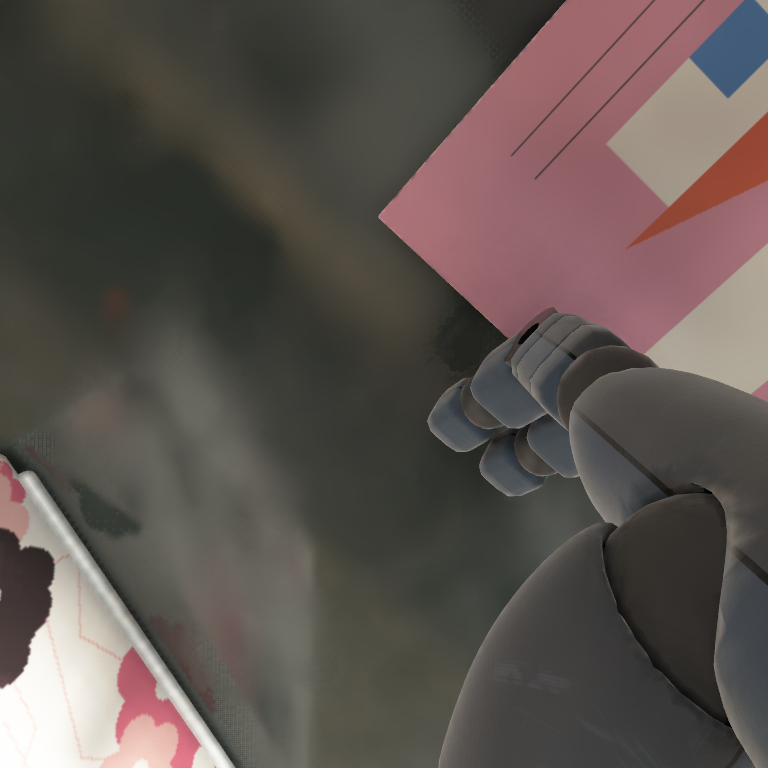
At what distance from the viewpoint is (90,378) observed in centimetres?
23.5

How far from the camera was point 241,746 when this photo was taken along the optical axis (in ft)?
0.916

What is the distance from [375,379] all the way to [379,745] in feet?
0.491

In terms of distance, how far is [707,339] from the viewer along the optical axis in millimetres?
204

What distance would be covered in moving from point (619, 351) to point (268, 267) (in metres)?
0.129

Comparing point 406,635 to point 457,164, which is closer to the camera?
point 457,164

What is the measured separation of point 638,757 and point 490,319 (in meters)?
0.155

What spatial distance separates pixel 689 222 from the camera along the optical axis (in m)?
0.194

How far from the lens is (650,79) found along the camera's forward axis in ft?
0.604

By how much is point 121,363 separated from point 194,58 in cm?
9.8

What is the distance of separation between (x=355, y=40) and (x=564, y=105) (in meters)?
0.060

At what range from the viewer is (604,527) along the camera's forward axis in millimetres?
77

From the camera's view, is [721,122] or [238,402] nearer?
[721,122]

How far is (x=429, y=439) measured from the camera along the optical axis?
8.98 inches

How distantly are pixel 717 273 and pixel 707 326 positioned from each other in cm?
1.5

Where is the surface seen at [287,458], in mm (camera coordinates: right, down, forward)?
(-33, 25, 236)

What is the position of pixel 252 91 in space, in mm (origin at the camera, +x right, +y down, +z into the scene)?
(-38, -84, 200)

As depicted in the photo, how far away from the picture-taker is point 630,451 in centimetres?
8.6

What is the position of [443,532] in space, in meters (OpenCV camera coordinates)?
(0.020, 0.051, 0.238)

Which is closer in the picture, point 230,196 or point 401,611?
point 230,196

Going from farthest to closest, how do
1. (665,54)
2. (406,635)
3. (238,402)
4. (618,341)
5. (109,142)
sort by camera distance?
(406,635), (238,402), (109,142), (665,54), (618,341)

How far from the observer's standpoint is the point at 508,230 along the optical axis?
0.200m

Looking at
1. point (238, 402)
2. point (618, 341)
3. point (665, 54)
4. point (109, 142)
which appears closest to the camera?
point (618, 341)
